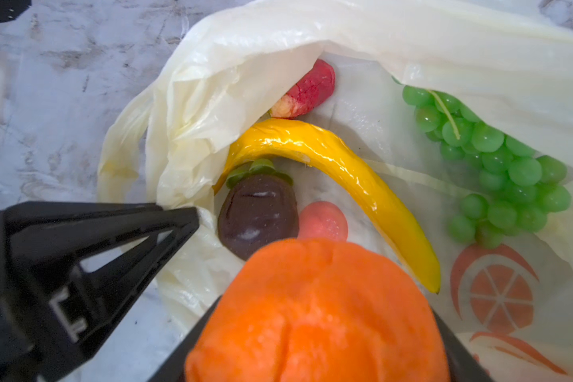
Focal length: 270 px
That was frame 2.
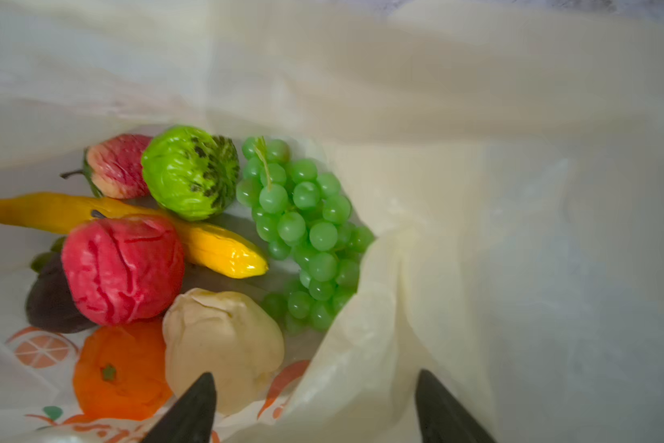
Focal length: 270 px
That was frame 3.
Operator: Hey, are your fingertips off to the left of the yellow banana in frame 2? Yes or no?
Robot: No.
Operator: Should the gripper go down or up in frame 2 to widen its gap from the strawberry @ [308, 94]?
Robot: Down.
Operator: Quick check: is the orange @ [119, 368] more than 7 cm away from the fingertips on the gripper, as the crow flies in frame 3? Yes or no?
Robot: Yes.
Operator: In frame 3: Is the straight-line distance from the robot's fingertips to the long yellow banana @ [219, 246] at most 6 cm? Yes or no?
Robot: No.
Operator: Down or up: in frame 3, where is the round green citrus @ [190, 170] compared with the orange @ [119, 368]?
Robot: Up.
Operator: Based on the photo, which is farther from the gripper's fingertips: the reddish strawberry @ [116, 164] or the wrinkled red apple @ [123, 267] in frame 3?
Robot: The reddish strawberry.
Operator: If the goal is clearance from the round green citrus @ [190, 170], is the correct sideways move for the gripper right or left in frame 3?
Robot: Right.
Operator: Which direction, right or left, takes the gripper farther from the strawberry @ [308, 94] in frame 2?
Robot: Right.
